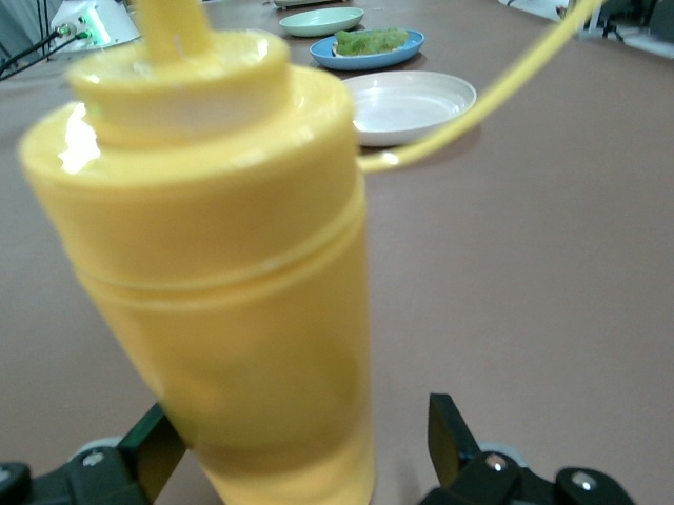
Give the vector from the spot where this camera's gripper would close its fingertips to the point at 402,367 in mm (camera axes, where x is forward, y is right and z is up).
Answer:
(54, 45, -1)

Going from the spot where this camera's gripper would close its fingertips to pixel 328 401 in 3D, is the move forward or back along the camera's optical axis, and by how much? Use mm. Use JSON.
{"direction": "back", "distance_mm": 53}

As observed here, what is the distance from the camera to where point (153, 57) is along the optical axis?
73 millimetres

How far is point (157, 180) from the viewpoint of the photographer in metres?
0.06

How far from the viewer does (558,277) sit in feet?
0.84

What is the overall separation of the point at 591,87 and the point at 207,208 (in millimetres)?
569

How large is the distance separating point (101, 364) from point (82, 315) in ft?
0.18

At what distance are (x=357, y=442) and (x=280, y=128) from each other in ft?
0.36

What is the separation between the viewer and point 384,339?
233 millimetres

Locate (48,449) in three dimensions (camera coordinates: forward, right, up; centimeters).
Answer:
(20.4, -14.7, -9.9)

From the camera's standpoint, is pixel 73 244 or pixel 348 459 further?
pixel 348 459

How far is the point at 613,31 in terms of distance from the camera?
0.66 metres

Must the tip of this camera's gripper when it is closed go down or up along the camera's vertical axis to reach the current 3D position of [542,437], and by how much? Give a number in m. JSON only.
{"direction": "down", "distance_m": 0.022}

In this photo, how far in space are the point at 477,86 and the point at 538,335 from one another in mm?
415

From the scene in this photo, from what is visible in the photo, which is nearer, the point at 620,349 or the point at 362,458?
the point at 362,458

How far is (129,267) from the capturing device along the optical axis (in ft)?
0.24

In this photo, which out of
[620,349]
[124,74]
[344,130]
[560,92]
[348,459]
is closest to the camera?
[124,74]

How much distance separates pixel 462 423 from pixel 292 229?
0.09m

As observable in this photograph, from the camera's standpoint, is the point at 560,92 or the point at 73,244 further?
the point at 560,92

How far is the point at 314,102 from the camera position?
0.08 meters

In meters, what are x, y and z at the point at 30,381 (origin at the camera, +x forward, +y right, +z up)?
(0.239, -0.183, -0.075)

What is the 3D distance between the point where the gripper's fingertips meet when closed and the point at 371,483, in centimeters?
4.2

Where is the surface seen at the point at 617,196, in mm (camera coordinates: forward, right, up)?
(313, 216, 45)

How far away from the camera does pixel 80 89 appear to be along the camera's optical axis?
6.9 cm

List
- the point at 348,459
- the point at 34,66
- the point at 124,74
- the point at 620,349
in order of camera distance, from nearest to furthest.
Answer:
the point at 124,74, the point at 348,459, the point at 620,349, the point at 34,66

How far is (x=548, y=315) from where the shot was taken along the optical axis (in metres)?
0.23

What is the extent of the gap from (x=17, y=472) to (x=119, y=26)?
1.24 m
